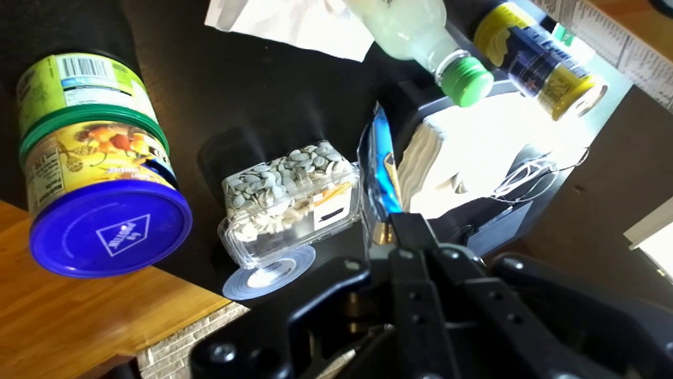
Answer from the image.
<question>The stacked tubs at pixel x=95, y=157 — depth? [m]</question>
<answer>About 0.223 meters from the camera.</answer>
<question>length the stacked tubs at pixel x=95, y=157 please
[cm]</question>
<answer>Estimated 15.3 centimeters.</answer>
